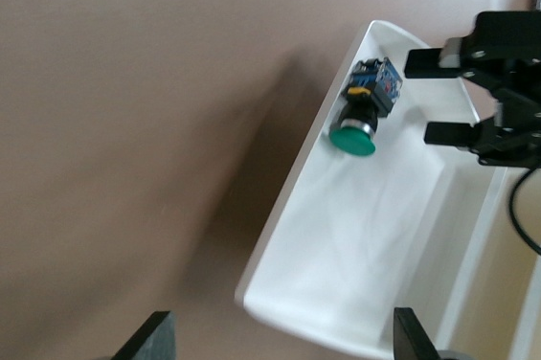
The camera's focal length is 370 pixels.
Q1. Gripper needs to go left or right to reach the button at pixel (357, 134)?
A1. Right

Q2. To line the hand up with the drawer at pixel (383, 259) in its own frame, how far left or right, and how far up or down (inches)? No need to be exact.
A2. 3 inches right and 2 inches down

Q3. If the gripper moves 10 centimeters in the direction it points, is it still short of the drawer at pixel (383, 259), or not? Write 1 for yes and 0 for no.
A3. 1

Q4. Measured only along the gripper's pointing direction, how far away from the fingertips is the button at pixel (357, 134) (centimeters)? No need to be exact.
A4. 13 centimeters

